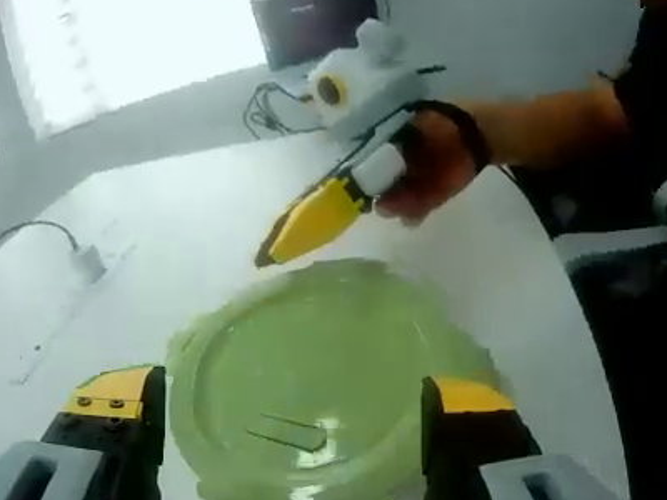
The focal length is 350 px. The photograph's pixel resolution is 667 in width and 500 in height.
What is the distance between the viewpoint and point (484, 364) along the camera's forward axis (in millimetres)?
168

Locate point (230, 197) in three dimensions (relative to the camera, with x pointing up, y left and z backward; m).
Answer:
(0.091, 0.178, -0.590)

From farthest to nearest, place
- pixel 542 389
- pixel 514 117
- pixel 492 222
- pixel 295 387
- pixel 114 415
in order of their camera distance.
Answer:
1. pixel 492 222
2. pixel 514 117
3. pixel 542 389
4. pixel 295 387
5. pixel 114 415

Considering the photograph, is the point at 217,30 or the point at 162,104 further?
the point at 162,104

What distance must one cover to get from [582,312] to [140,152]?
175.7 cm

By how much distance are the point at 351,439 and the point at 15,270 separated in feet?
2.489

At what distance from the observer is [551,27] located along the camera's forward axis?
33.21 inches

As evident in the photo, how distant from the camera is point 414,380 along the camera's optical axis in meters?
0.170

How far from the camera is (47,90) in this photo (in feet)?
4.327

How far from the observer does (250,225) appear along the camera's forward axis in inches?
19.46

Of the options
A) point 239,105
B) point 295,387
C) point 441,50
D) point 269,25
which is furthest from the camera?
point 239,105

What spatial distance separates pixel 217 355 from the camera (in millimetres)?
204

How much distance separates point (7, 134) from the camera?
151.5 centimetres

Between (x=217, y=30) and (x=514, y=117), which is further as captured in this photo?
(x=217, y=30)

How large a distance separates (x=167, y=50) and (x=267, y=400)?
1491 mm

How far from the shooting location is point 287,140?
81.4cm

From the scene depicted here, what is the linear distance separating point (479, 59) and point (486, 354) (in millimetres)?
1125

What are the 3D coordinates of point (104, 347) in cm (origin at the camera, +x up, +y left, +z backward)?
(-11.3, 25.1, -32.1)

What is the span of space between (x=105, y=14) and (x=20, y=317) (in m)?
1.461

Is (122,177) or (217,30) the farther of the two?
(217,30)

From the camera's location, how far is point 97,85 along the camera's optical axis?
4.232 ft

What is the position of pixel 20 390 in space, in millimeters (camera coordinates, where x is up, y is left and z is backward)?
(-174, 354, -262)

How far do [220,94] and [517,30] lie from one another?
1.146 metres
